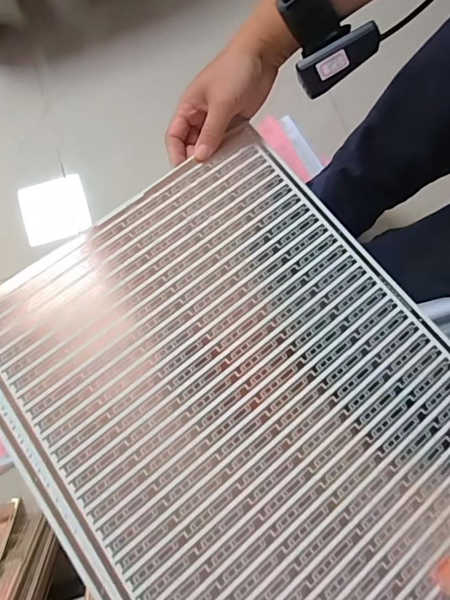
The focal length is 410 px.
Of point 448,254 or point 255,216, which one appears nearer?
point 255,216

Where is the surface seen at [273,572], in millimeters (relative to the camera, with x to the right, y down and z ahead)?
(30, 183, 327)

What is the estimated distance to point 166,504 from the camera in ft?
1.076

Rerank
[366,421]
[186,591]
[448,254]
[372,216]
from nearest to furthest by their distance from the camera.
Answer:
[186,591]
[366,421]
[448,254]
[372,216]

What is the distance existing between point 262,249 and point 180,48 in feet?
4.510

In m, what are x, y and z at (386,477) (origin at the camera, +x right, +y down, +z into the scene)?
(0.116, 0.126, 0.349)

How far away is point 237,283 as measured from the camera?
0.366 m

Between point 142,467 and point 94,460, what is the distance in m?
0.037

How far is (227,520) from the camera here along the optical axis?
331mm

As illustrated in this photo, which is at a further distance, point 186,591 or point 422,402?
point 422,402

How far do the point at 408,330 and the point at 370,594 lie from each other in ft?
0.624

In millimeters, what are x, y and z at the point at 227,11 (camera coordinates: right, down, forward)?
(3, -1038, 1334)

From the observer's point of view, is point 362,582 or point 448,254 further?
point 448,254

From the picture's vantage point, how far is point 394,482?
34.9 cm

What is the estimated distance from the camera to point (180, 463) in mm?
335

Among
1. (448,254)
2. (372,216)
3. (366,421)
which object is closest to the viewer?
(366,421)

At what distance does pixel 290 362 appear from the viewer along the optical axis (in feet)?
1.179

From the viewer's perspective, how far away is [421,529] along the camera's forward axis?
0.342 m

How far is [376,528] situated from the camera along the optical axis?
34.1cm

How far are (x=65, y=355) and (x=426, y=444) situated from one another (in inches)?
11.55

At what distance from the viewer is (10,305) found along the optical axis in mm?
338

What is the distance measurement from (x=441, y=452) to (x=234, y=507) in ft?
0.543

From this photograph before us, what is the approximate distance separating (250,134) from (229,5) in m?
1.271
